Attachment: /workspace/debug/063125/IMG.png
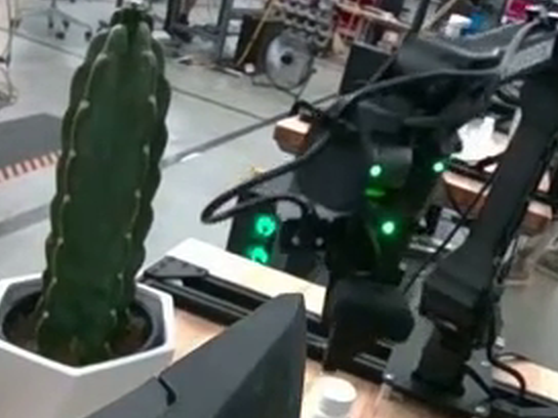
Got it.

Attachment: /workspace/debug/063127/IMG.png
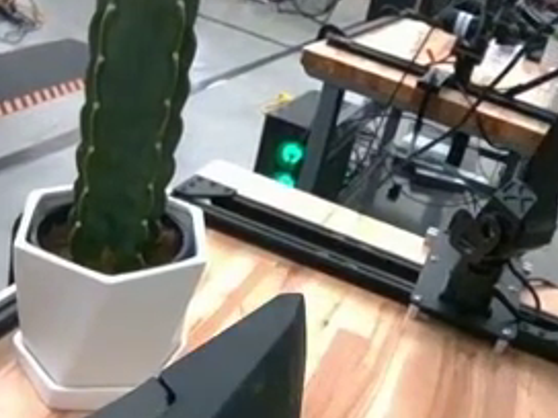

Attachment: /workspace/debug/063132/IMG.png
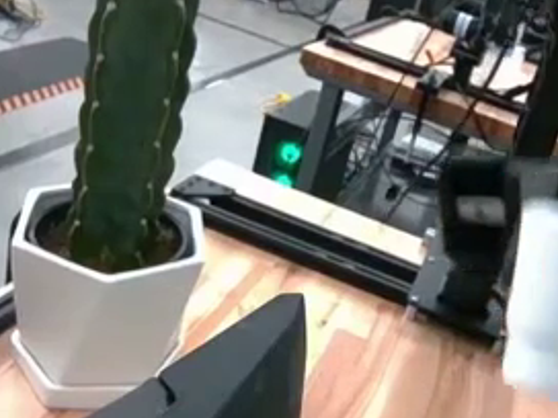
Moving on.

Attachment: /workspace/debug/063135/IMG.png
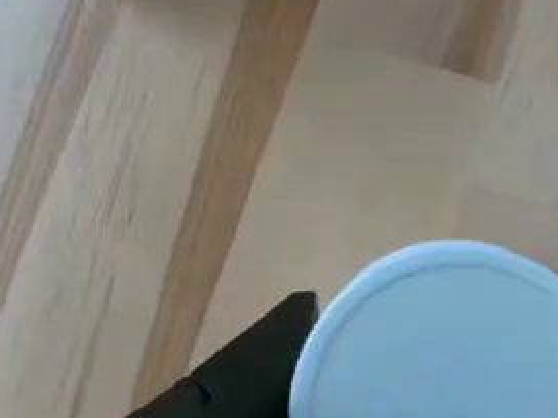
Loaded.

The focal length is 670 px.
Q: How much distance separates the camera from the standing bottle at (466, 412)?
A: 6.5 cm
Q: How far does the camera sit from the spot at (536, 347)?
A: 6.5 cm
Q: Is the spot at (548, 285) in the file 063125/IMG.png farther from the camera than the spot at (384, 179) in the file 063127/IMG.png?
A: yep
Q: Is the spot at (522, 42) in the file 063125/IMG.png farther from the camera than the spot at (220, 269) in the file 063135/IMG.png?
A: yep
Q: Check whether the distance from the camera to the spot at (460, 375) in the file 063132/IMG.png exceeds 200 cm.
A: nope
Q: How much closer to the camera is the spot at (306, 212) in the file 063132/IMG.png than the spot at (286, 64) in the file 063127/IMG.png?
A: 376.8 cm
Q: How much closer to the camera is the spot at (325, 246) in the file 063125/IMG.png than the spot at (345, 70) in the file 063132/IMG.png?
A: 126.8 cm
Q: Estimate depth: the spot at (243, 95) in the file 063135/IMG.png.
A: 14.7 cm
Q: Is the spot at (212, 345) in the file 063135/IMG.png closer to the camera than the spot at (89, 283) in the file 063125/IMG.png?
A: yep
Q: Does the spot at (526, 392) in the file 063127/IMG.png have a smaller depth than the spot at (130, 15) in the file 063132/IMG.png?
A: nope
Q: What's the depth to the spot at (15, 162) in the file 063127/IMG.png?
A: 272.8 cm
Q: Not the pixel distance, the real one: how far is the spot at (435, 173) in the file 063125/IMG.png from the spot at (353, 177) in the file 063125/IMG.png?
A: 8.2 cm
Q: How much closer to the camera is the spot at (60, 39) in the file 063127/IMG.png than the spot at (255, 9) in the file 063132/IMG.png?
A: 150.2 cm
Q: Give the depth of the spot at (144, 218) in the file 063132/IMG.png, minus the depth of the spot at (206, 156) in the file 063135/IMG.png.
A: 37.2 cm
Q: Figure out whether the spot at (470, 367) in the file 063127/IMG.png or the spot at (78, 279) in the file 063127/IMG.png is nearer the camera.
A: the spot at (78, 279) in the file 063127/IMG.png
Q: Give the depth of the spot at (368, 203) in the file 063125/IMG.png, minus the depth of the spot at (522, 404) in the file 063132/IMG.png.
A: -18.7 cm
